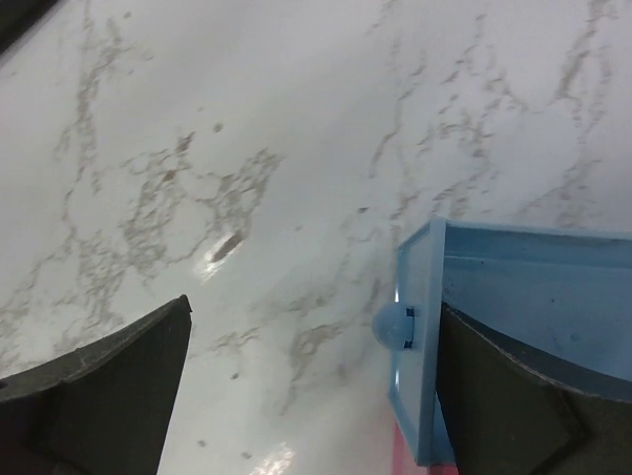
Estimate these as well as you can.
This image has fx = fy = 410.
**Question:** distance left right from fingers to the light blue bin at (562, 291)? Measure in m. Roughly is fine. Tell me briefly.
**Answer:** About 0.10 m right, I think.

**Question:** How far into the scene is the light blue bin, counting from the camera? Measure in m. Roughly is fine. Tell me briefly.
**Answer:** 0.16 m from the camera.

